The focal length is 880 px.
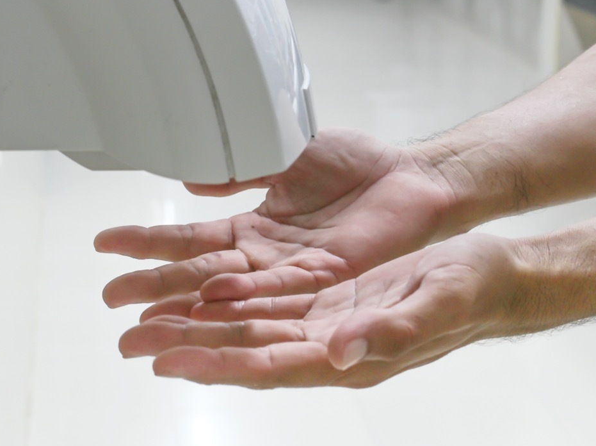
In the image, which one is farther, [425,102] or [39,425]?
[425,102]

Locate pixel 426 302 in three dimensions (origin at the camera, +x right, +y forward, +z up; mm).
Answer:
(74, 507, -46)

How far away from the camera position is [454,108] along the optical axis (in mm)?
2518

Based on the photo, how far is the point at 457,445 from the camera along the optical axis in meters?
1.20

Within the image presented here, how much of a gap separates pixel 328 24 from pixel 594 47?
8.53ft

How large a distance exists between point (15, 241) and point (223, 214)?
1.91 ft

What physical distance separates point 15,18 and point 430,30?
3301 millimetres

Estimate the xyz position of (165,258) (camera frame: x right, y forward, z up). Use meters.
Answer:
(-0.10, 0.69, -0.03)

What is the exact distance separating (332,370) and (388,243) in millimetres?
283

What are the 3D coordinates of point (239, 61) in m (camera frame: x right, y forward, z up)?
(-0.02, 0.33, 0.06)

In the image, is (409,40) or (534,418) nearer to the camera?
(534,418)

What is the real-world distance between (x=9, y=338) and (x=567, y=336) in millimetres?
879

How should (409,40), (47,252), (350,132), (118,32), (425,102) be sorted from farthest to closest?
(409,40) → (425,102) → (47,252) → (350,132) → (118,32)

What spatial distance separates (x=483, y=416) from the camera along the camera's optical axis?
1258mm

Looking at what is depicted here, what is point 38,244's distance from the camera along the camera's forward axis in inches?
66.9

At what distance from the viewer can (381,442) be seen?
3.98 feet

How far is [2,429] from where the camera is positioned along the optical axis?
3.41 ft

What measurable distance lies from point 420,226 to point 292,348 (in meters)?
0.34

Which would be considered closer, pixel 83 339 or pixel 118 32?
pixel 118 32

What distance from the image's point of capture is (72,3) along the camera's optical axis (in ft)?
1.05

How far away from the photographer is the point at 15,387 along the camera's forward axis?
1.18 metres

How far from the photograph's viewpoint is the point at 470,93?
266 cm

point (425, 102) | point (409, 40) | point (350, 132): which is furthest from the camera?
point (409, 40)
